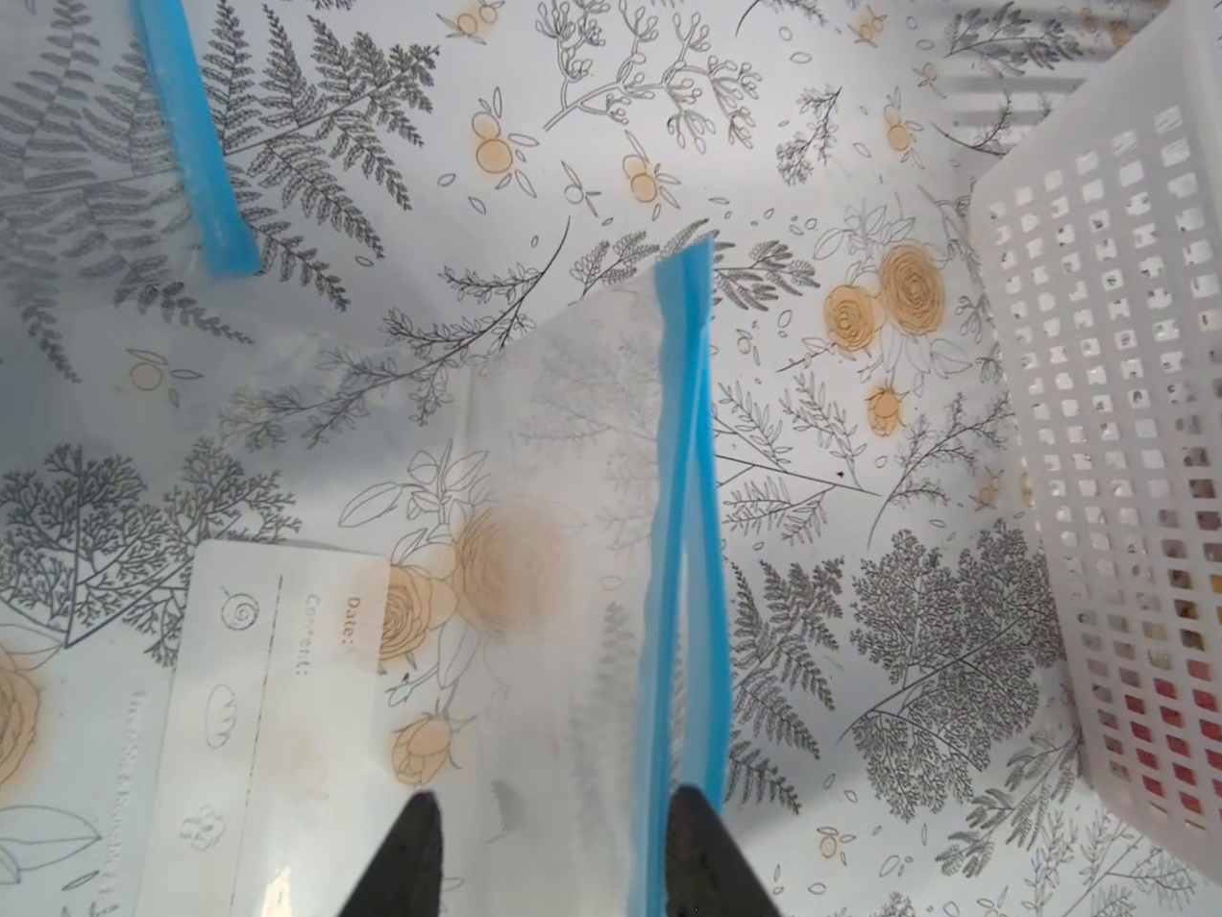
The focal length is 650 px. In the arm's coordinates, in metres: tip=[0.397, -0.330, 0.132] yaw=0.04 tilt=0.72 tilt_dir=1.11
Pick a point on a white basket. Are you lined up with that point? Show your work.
White basket: pixel (1219, 227)
Spot straight below the gripper: (408, 685)
Gap right in the image ≈ 0.224 m
Gap up in the image ≈ 0.126 m
Image right, in the arm's axes = (cos(yaw), sin(yaw)) = (cos(0.04), sin(0.04)) = (0.999, 0.040)
Image up, in the arm's axes = (-sin(yaw), cos(yaw)) = (-0.040, 0.999)
Move = gap right × image right + gap up × image up = 0.224 × (0.999, 0.040) + 0.126 × (-0.040, 0.999) = (0.219, 0.135) m
Target = tip + move = (0.397, -0.330) + (0.219, 0.135) = (0.616, -0.195) m
Length of the move = √(0.219² + 0.135²) = 0.257 m
Lined up (within 0.02 m)? 0.257 ≥ 0.02, so no
